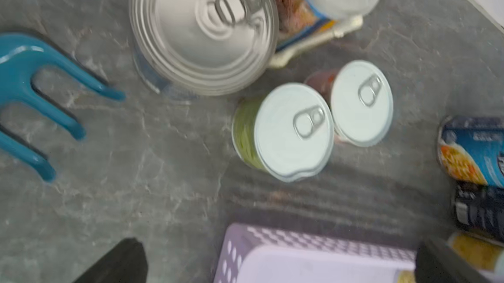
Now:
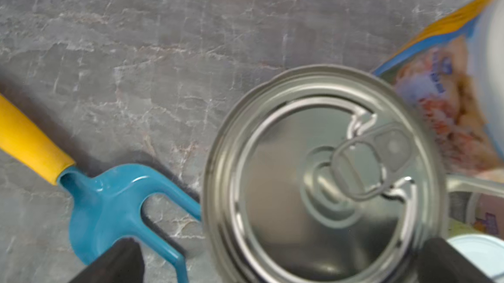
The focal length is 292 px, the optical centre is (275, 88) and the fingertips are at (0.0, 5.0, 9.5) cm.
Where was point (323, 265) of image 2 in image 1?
[208, 58]
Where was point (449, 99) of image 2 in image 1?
out of view
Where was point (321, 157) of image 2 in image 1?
out of view
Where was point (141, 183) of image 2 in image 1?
[30, 54]
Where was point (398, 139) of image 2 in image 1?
out of view
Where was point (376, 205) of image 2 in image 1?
[241, 30]
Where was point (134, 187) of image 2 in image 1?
[22, 57]
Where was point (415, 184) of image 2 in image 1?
[263, 20]
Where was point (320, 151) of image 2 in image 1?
out of view
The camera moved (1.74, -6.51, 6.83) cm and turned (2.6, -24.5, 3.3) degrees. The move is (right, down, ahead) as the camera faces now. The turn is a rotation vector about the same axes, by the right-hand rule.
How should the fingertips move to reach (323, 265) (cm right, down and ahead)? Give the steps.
In image 1: (208, 58)
Lens distortion: small
Corrected for the turn = (208, 58) rotated by (-2.6, 24.5, -3.3) degrees = (334, 72)
Shift in y = 72 − 265 = -193 px
Pixels from centre = 72 − 88 = -16 px
Depth = (focal length × move down − pixels from centre × move ahead) ÷ shift = (292 × (-6.51) − (-16) × 6.83) ÷ (-193) = (-1900.92 − (-109.28)) ÷ (-193) = -1791.64 ÷ (-193) = 9.3 cm
Right of the camera ≈ 1.5 cm
Down from the camera ≈ 5.3 cm
From the fingertips = (right, down, depth) − fingertips = (1.5, 5.3, 9.3) − (0.0, 5.0, 9.5) = (1.5, 0.3, -0.2) cm
Between the fingers? yes
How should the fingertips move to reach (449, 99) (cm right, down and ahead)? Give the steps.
In image 1: out of view, so can't triangulate
Depth by eye ≈ 10.1 cm
Right of the camera = (x − centre x) × depth ÷ focal length = (449 − 275) × 10.1 ÷ 292 = 6.0 cm
Down from the camera = (y − centre y) × depth ÷ focal length = (99 − 88) × 10.1 ÷ 292 = 0.4 cm
From the fingertips = (right, down, depth) − fingertips = (6.0, 0.4, 10.1) − (0.0, 5.0, 9.5) = (6.0, -4.6, 0.6) cm
Between the fingers? no
